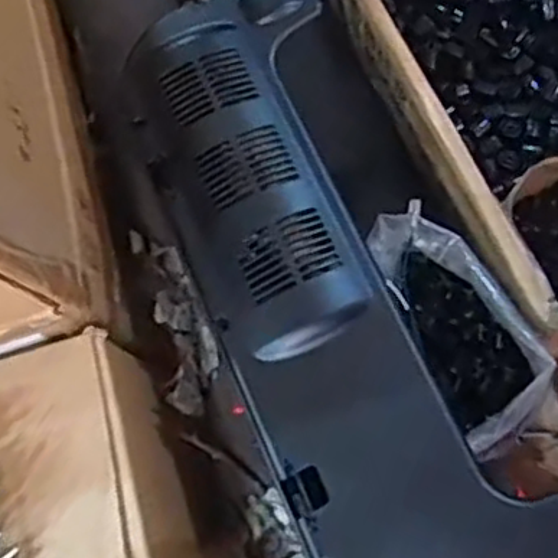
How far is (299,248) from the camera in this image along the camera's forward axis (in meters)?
0.567

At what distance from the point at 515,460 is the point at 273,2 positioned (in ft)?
1.506

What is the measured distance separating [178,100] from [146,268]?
133mm

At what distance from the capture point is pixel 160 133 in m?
0.601

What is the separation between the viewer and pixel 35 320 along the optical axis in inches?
21.87

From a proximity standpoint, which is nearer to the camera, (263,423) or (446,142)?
(263,423)

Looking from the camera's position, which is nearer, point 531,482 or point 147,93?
point 147,93

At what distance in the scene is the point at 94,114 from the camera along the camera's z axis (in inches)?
27.45

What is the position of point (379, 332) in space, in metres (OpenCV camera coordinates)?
(0.066, 0.034, 0.557)

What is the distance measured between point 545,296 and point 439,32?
0.336 metres

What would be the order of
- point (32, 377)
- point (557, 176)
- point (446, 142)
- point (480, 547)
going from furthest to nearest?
point (557, 176), point (446, 142), point (32, 377), point (480, 547)

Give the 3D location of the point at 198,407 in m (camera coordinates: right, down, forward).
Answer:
(-0.053, 0.086, 0.615)

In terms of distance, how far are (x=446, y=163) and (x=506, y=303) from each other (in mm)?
120

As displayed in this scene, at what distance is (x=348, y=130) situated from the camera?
3.045 feet

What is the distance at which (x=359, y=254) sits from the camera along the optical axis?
569 mm

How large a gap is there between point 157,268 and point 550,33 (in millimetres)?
445

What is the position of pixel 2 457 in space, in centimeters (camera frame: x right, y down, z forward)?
(-16.7, 10.7, 57.1)

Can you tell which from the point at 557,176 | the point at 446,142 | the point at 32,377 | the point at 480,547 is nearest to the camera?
the point at 480,547

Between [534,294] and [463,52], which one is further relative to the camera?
[463,52]

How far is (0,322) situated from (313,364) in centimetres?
19.0

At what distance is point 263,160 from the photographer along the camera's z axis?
590 millimetres

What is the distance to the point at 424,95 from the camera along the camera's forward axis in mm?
651

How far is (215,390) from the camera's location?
0.618 meters
